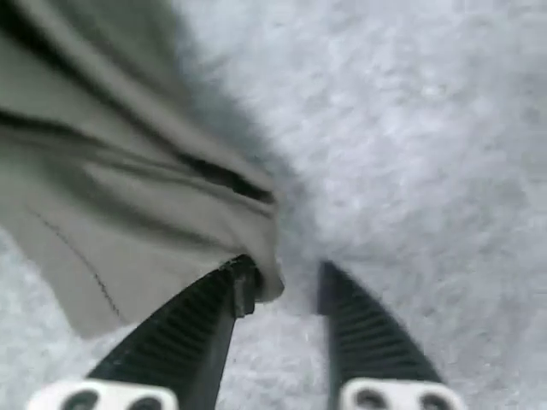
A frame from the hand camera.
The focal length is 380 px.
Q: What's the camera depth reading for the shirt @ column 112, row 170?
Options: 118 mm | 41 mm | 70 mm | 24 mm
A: 118 mm
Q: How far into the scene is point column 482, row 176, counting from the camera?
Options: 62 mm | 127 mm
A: 127 mm
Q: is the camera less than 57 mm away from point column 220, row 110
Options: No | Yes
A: No
